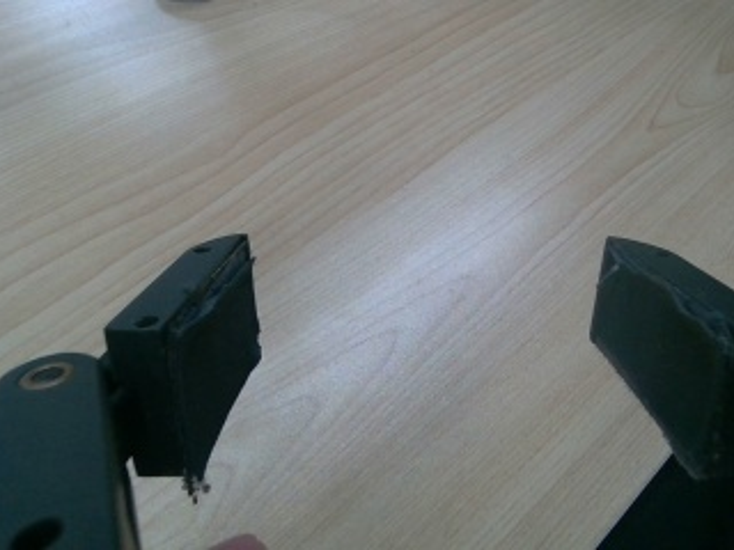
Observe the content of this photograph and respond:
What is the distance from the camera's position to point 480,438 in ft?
0.584

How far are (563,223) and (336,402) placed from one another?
0.426 feet

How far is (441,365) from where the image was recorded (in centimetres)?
19.1

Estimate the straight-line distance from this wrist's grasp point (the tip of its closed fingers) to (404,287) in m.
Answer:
0.101

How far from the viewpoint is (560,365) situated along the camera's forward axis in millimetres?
191

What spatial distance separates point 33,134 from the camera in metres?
0.247

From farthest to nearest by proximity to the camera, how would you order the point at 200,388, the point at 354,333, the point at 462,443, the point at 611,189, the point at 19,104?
the point at 19,104, the point at 611,189, the point at 354,333, the point at 462,443, the point at 200,388

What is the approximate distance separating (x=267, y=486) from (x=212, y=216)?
117 mm

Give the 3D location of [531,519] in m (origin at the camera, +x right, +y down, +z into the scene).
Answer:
(0.056, 0.083, 0.165)

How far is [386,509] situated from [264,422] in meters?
0.052

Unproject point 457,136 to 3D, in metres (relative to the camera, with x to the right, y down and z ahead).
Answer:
(0.046, -0.070, 0.249)

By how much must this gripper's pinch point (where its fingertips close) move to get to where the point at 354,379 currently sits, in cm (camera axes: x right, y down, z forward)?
(-1.5, 4.4, 8.1)

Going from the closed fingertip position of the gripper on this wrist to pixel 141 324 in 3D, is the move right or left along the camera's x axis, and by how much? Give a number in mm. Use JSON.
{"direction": "left", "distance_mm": 44}

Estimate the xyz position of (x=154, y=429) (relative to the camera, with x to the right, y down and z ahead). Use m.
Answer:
(-0.032, 0.023, 0.076)

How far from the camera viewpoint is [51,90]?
10.34 inches

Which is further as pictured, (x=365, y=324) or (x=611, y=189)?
(x=611, y=189)

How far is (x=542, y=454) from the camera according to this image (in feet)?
0.574

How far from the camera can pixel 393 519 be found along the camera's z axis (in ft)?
0.543

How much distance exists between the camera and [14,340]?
19.6 cm

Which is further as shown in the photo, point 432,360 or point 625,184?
point 625,184

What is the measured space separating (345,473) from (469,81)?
210 millimetres

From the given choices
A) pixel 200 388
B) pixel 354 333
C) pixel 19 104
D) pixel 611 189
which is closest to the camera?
pixel 200 388

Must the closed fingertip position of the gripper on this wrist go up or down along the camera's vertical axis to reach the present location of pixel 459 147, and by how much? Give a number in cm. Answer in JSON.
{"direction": "up", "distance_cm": 5.9}

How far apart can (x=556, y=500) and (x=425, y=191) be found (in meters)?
0.139

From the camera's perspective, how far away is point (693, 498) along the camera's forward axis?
16.6 cm

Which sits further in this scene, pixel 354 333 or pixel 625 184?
pixel 625 184

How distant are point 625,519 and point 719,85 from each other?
24.7 centimetres
